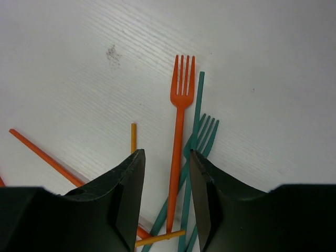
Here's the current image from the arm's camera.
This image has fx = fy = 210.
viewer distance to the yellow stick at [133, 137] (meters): 0.207
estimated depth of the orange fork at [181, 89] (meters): 0.201
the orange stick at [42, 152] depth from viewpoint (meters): 0.214
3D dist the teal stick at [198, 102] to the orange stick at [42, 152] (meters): 0.168
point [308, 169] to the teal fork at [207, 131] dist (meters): 0.106
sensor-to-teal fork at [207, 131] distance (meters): 0.200
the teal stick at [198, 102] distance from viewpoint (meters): 0.200
